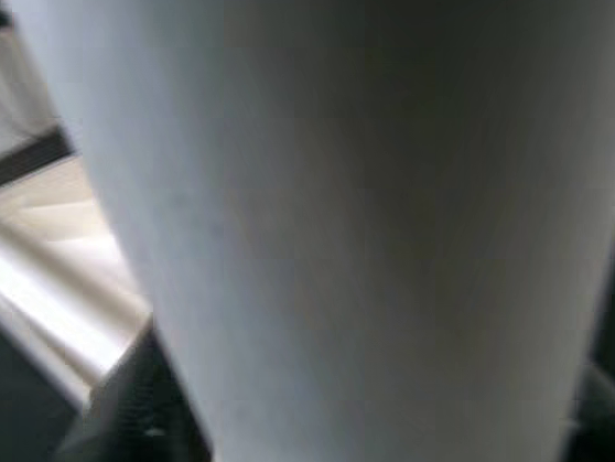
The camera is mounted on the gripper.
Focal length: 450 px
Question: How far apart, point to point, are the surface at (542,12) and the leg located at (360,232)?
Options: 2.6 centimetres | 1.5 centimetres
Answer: 2.6 centimetres

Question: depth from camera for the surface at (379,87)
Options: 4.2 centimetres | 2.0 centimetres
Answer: 4.2 centimetres

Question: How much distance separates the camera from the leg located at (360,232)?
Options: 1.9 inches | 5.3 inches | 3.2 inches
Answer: 1.9 inches

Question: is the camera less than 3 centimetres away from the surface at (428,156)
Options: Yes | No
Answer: No

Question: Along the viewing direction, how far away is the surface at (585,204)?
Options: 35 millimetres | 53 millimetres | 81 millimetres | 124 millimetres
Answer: 53 millimetres

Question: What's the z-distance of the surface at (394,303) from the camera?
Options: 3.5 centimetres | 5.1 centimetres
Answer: 5.1 centimetres

